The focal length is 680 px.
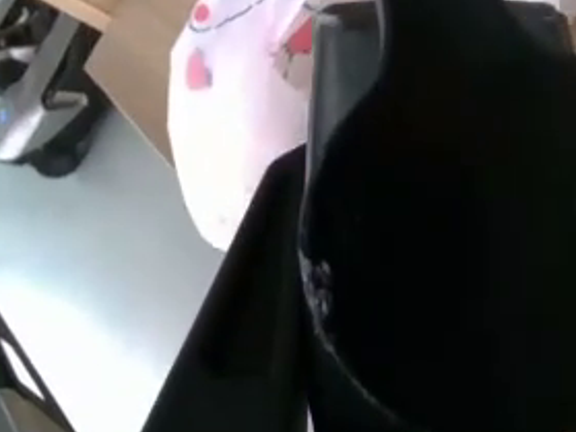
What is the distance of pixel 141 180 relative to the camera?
1.807 metres

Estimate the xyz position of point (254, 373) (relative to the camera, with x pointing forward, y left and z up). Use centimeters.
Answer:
(8.4, 0.4, -1.9)

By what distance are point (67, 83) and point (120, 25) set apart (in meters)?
1.140

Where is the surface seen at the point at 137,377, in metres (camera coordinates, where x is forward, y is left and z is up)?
(1.635, 0.349, -0.378)

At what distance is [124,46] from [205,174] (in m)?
0.309

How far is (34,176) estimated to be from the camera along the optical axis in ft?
7.014

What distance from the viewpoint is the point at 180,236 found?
5.468 feet

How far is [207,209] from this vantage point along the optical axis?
1.505ft

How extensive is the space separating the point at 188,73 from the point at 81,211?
5.121 ft

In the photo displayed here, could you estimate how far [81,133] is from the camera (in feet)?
6.242

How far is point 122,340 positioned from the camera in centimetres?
170.0

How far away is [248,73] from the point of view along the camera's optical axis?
48.6 centimetres

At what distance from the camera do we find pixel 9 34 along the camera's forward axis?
73.67 inches

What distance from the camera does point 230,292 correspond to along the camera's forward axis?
9.4 cm

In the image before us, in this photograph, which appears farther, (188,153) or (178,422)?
(188,153)

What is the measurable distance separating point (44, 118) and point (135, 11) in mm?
1168

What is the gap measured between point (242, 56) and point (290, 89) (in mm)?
53

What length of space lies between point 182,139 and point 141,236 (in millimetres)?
1325

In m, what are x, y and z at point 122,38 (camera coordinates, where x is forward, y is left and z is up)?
(0.719, 0.169, 0.185)
